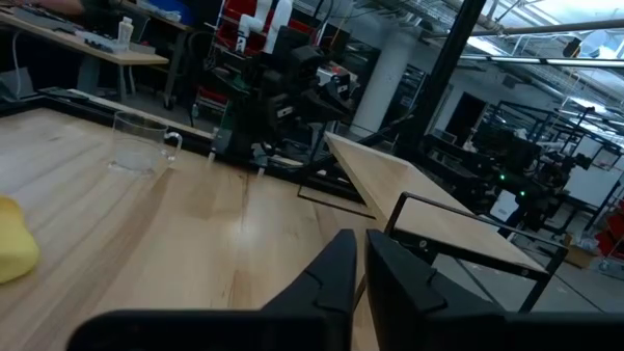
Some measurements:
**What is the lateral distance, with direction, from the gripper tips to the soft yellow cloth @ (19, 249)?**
10.5 in to the left, approximately.

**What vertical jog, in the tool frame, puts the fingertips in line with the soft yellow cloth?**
3.2 in down in the wrist view.

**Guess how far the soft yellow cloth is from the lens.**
Close to 10.6 in.

